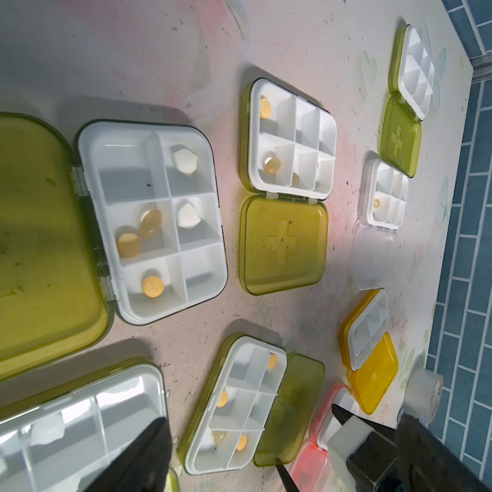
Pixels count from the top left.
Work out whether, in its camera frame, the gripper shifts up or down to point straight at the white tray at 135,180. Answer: up
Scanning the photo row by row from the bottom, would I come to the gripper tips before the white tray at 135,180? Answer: yes
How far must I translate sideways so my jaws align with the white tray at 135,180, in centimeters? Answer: left 7.3
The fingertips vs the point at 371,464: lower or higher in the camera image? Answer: higher
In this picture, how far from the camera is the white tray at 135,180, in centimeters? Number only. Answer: 13.6
